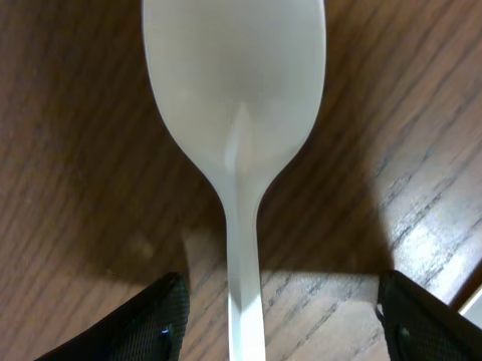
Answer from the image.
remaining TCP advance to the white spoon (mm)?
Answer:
6 mm
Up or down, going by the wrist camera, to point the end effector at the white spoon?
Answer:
up
